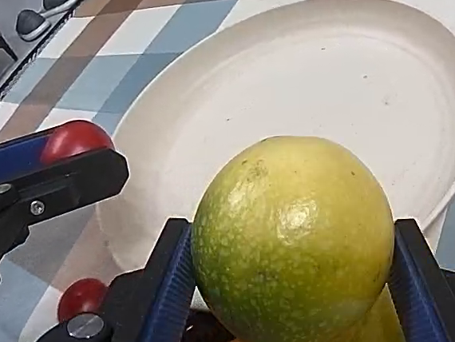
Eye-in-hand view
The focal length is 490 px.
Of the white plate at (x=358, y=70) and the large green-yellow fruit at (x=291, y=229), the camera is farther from the white plate.
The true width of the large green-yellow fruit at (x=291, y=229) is 4.9 centimeters.
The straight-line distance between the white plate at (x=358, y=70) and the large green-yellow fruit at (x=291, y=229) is 22.1 centimeters.
